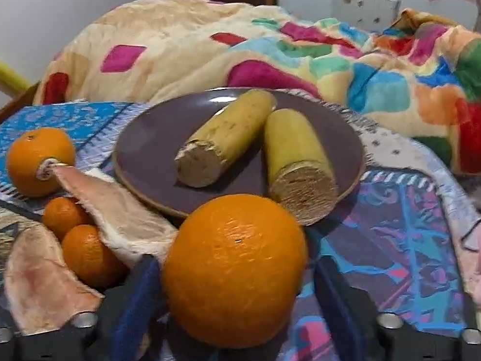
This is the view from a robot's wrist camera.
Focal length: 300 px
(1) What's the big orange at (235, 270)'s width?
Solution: 52 mm
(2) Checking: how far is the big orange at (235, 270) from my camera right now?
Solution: 97 mm
